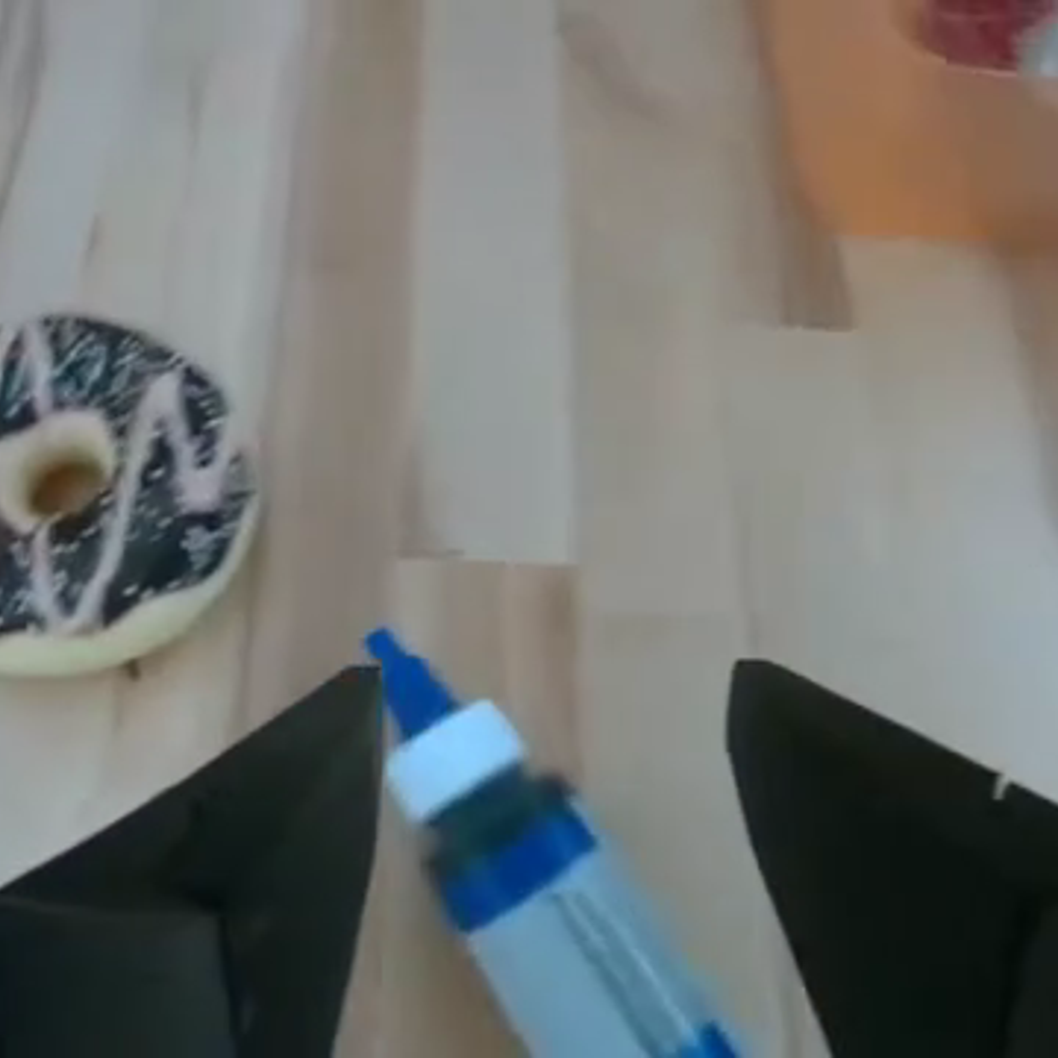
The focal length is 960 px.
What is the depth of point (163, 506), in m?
0.20
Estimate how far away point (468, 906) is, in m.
0.18
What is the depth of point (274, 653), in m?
0.22
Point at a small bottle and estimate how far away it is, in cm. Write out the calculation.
Location: (521, 865)
Endpoints: (444, 913), (588, 823)
Span in pixels = sqrt((588 - 444)^2 + (913 - 823)^2) = 170 px
Physical span ≈ 3.3 cm
Distance from the camera = focal length * physical span / span in pixels = 960 * 3.3 / 170 = 18.6 cm
